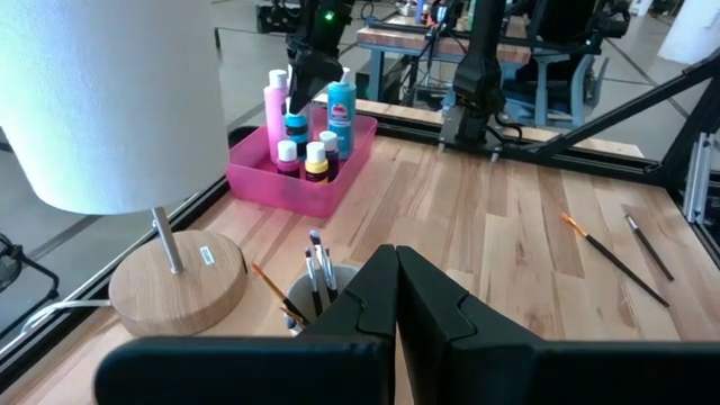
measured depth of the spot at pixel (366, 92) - 214.2 centimeters
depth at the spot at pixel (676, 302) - 45.0 centimeters
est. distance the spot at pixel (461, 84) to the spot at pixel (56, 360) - 69.6 centimeters
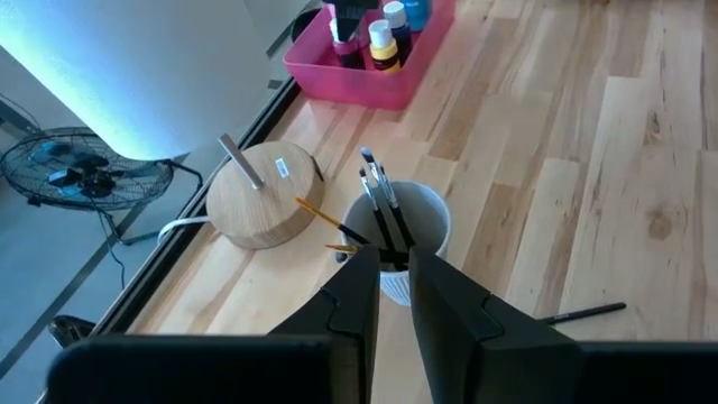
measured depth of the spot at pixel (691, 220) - 32.5 centimeters
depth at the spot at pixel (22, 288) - 169.2 centimeters
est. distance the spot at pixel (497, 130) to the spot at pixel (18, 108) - 362.3 centimeters
